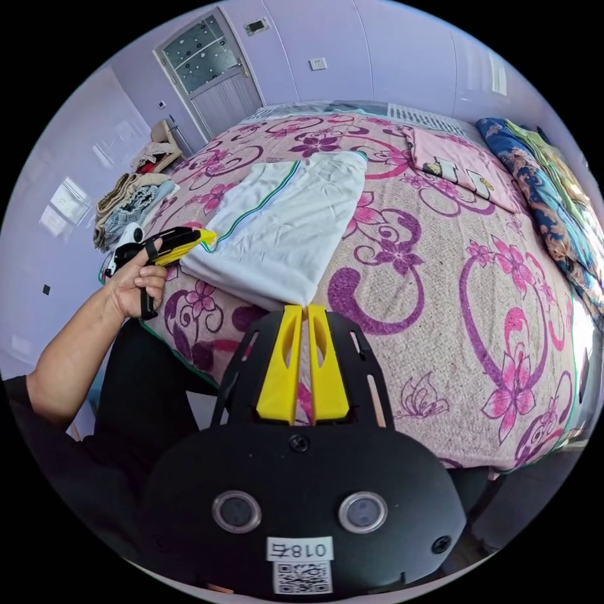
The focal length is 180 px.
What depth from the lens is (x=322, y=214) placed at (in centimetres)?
25.9

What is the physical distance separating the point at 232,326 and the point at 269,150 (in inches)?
22.08

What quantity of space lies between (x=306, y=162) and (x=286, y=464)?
0.457 metres

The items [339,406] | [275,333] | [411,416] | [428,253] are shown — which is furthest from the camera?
[428,253]

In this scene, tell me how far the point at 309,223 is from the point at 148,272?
285 millimetres

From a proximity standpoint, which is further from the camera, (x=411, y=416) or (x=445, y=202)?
(x=445, y=202)

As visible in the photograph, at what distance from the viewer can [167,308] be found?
27.9 centimetres

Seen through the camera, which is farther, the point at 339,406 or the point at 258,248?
the point at 258,248

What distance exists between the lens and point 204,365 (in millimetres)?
252

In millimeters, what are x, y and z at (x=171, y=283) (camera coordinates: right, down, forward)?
(-256, -47, 287)

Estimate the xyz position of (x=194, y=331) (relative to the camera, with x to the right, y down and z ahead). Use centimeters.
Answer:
(-17.5, 3.9, 25.3)

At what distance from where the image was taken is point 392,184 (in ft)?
0.927

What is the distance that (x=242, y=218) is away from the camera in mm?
295

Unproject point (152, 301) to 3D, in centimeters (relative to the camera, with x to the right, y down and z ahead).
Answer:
(-26.6, -1.1, 24.6)

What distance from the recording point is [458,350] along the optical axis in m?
0.162

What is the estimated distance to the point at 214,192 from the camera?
0.385 meters

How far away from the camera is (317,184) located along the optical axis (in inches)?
11.24

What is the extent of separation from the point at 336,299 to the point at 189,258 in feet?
0.781

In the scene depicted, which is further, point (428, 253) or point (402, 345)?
point (428, 253)

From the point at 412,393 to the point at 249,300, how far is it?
0.745 ft

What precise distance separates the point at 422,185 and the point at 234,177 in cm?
47.4

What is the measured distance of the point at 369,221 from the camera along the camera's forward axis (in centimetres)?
25.9

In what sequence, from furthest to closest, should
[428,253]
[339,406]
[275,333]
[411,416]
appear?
[428,253] → [411,416] → [275,333] → [339,406]
